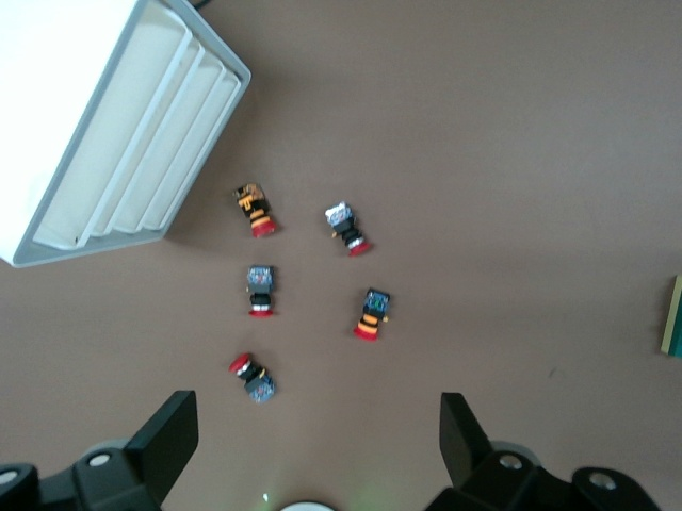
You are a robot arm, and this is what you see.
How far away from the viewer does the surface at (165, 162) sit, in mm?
Approx. 537 millimeters
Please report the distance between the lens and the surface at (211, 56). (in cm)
Approx. 49.3 centimeters
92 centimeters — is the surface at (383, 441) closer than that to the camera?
Yep
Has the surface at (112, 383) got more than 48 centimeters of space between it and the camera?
Yep
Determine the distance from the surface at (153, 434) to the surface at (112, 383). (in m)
Approx. 0.684 meters
